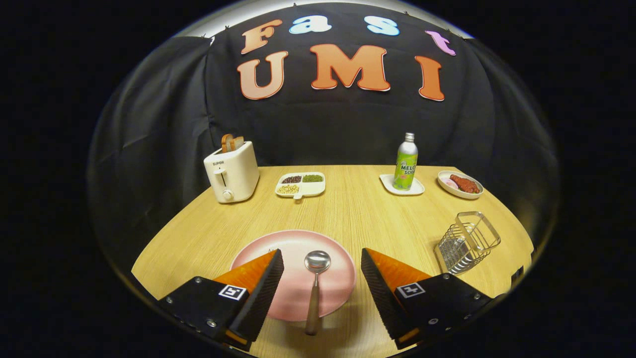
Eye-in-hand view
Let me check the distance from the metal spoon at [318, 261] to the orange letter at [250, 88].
35.0 inches
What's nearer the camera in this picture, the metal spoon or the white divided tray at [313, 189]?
the metal spoon
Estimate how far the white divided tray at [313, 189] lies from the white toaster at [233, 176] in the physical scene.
9.4 inches
